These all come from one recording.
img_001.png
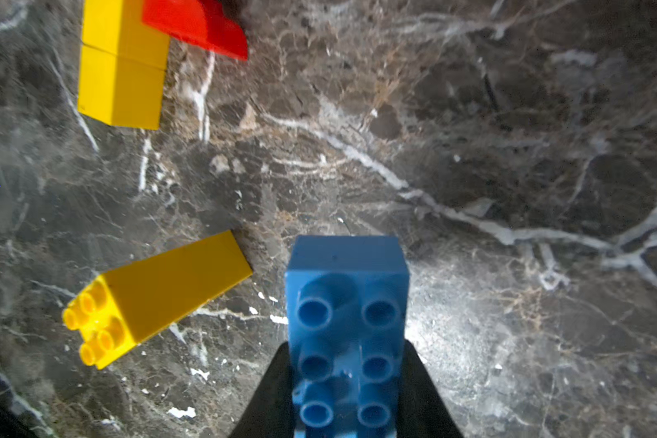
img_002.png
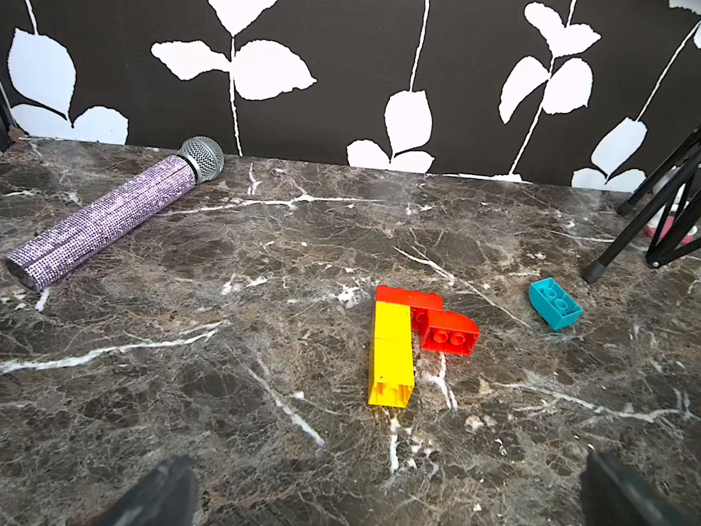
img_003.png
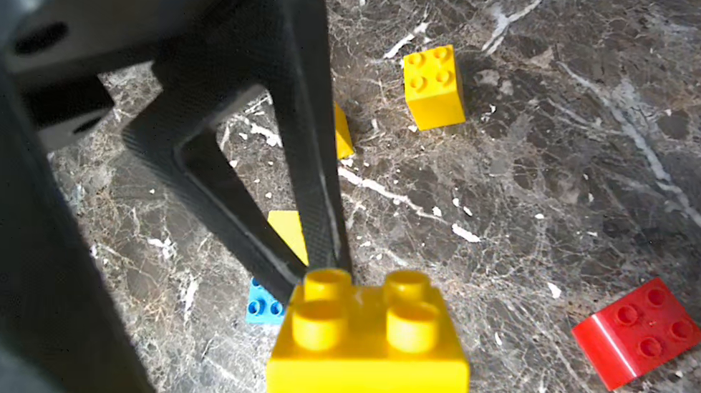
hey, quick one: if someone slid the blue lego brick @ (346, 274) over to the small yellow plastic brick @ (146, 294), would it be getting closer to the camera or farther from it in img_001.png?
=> Farther
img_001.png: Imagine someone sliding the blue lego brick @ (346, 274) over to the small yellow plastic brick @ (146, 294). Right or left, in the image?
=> Left
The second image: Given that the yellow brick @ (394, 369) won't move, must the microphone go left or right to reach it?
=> Right
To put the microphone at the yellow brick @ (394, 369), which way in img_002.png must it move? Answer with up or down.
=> Down
